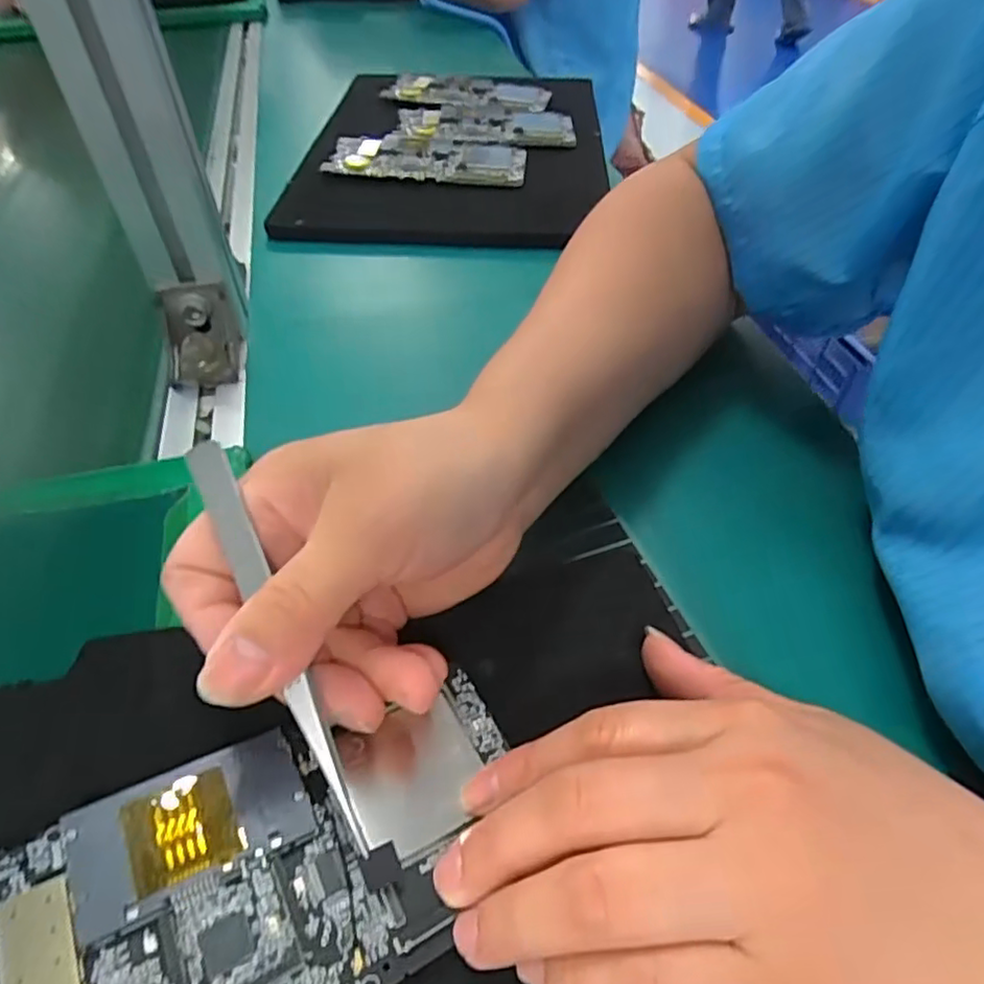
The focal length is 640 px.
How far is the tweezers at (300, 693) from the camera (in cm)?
18.1
